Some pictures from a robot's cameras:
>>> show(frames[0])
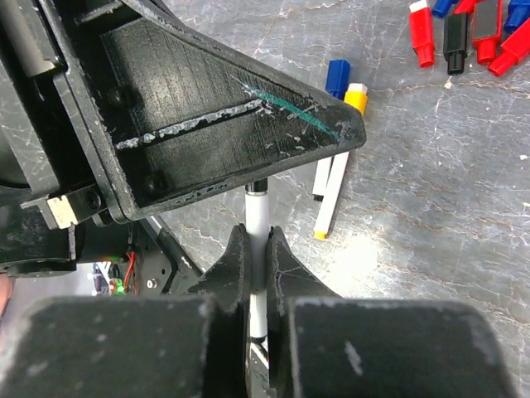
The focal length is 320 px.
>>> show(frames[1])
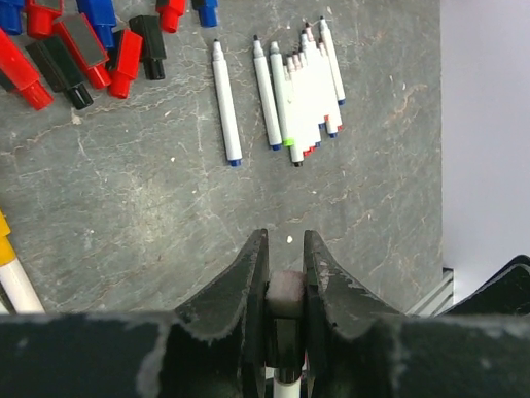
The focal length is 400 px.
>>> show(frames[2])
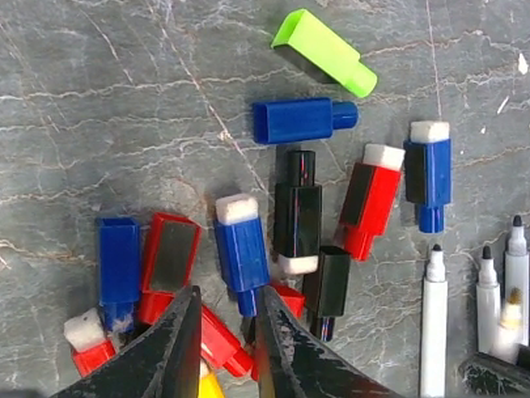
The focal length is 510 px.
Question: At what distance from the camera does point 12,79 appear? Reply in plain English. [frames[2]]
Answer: From the look of it, point 12,79 is 137 millimeters from the camera.

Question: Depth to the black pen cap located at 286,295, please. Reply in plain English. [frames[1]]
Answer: The black pen cap located at 286,295 appears at a camera distance of 108 millimeters.

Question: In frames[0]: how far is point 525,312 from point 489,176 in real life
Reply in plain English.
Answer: The estimated distance from point 525,312 to point 489,176 is 76 millimeters.

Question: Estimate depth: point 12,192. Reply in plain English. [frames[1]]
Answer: The photo places point 12,192 at a depth of 182 millimeters.

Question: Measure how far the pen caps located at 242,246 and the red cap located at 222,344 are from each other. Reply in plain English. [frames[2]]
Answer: The pen caps located at 242,246 and the red cap located at 222,344 are 33 millimeters apart.

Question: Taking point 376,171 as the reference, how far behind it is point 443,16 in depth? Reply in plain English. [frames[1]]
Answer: The distance from the camera to point 443,16 exceeds that to point 376,171 by 211 millimeters.

